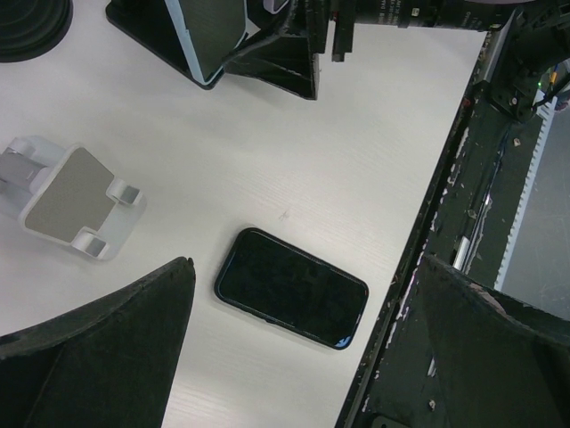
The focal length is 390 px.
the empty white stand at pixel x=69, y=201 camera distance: 11 in
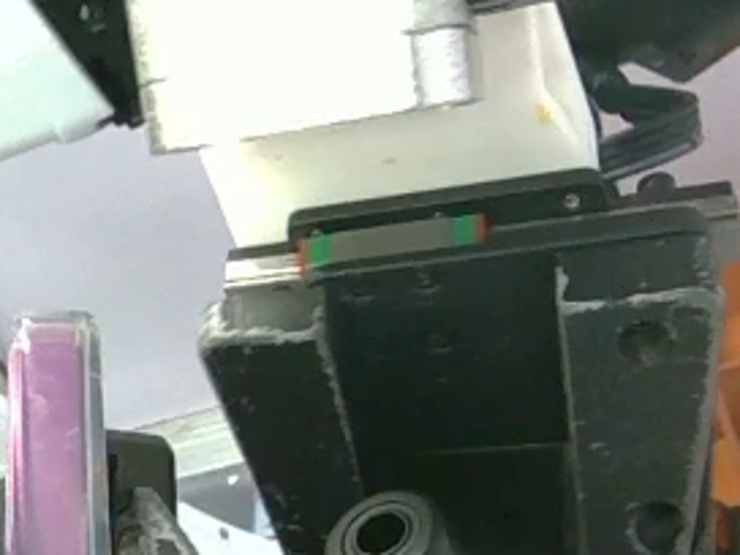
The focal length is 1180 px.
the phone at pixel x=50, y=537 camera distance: 4 in
